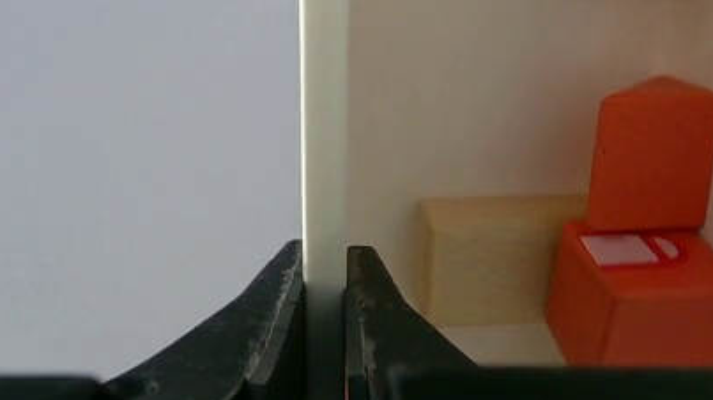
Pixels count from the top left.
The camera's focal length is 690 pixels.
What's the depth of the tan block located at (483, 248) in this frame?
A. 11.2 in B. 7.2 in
B
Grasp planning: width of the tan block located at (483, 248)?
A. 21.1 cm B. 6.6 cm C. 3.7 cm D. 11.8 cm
C
